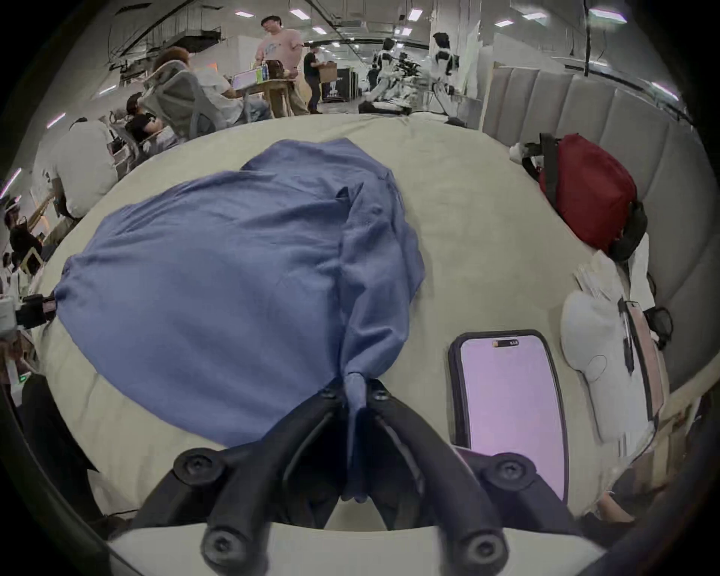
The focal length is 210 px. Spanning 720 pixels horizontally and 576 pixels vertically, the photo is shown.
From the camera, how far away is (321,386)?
0.103 m

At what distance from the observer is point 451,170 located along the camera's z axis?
0.977 feet

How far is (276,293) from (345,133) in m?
0.480

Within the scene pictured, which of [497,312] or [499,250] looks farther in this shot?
[499,250]

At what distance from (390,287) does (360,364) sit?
4.8 cm

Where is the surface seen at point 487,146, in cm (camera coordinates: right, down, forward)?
(39.4, -43.9, 48.9)

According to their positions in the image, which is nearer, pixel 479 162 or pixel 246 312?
pixel 246 312

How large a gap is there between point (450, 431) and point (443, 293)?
92mm

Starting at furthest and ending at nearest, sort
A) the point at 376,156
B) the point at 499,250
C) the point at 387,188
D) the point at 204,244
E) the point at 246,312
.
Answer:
1. the point at 376,156
2. the point at 387,188
3. the point at 499,250
4. the point at 204,244
5. the point at 246,312

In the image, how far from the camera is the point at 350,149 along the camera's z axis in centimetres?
28.2

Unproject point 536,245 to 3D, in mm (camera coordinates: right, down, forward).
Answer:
(206, -50, 192)

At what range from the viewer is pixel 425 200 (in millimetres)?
226

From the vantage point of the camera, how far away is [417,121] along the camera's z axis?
25.08 inches

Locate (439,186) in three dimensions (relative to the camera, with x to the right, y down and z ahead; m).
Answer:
(0.108, -0.138, 0.255)

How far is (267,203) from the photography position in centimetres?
19.1

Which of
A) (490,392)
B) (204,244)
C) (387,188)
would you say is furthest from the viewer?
(387,188)

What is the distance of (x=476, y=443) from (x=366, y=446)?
0.057 m

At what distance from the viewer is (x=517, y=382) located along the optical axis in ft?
0.315

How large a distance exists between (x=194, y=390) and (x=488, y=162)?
579 mm

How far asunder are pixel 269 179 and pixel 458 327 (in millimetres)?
252

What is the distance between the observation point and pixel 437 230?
0.191 meters

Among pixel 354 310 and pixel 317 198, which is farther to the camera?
pixel 317 198

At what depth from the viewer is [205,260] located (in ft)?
0.473
